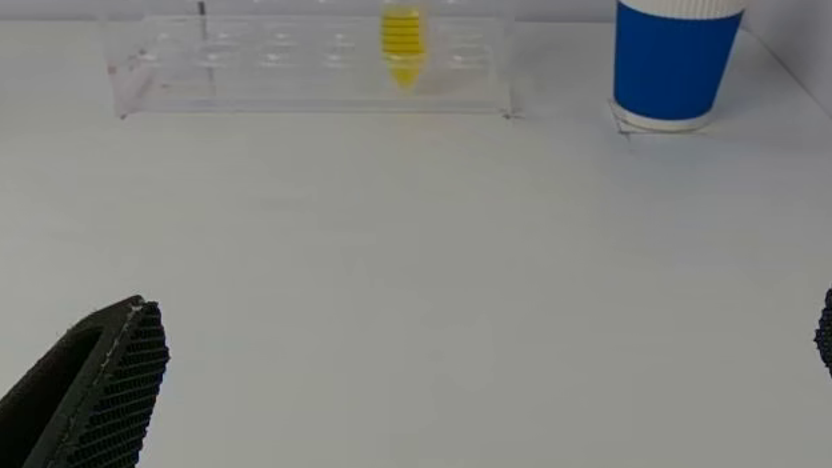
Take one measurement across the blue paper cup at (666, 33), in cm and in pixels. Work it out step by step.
Real size ≈ 6.2 cm
Endpoints: (616, 32), (734, 36)
Apparent size = √((734 - 616)² + (36 - 32)²) = 118 px
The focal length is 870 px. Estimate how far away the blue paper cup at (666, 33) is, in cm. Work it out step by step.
Depth = focal length × real size / apparent size = 870 × 6.2 / 118 = 45.7 cm
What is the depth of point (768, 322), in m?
0.36
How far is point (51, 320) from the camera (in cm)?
35.7
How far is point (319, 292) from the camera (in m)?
0.38
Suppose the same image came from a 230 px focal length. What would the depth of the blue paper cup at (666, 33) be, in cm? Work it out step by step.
Depth = focal length × real size / apparent size = 230 × 6.2 / 118 = 12.1 cm
